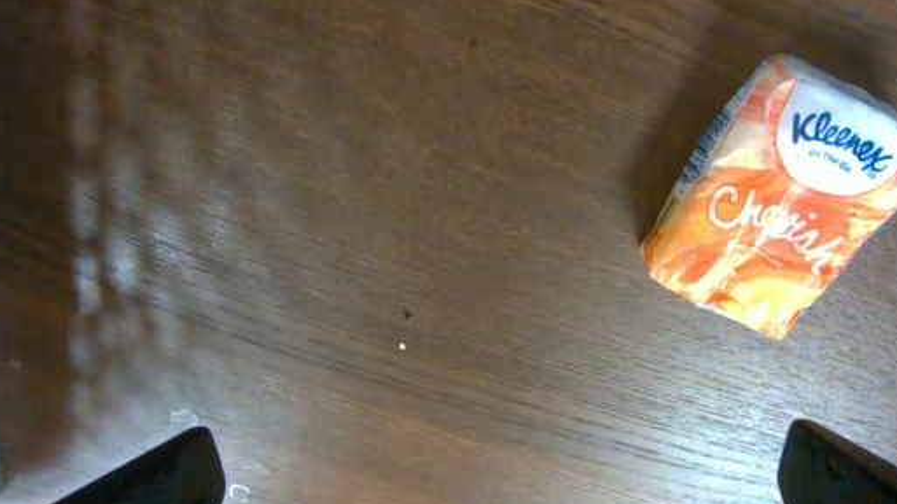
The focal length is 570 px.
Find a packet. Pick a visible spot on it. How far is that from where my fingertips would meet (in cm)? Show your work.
Where the fingertips would meet: pixel (498, 456), depth ~ 9.5 cm
Packet: pixel (812, 158), depth ~ 15.9 cm
Forward = object depth - fingertip depth = 15.9 - 9.5 = 6.4 cm
Right of the fingertips ~ 8.7 cm
Down from the fingertips ~ -6.1 cm
Straight-line distance = sqrt(forward**2 + right**2 + down**2) = sqrt(6.4**2 + 8.7**2 + (-6.1)**2) = 12.4 cm
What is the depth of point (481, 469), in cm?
26.1
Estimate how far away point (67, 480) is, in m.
0.301
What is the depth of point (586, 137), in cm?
19.1
